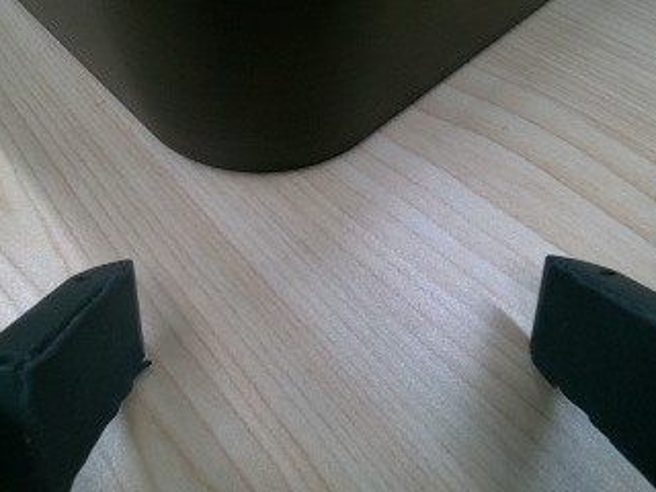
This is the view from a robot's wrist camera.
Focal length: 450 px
Prompt: Estimate the distance between the camera and the spot at [546, 452]. Report lengths in inches.
Response: 3.6 in

Prompt: Which is farther away in this picture, the spot at [470, 173] or the spot at [290, 91]?
Response: the spot at [470, 173]

Prompt: How far away from the viewer does the spot at [341, 247] sit (inches)?
Response: 4.3 in

Prompt: What distance is the spot at [628, 253] from the camera at (inches)?
Response: 4.5 in

Prompt: Please compute the straight-line distance between the spot at [341, 247] and the spot at [402, 257]. Report lengths in inches.
Response: 0.6 in

Prompt: What's the range from the camera to the spot at [257, 148] (inches)?
Response: 4.3 in

Prompt: Is the camera more than 2 in away from the spot at [402, 257]? Reply YES or NO.
Response: YES

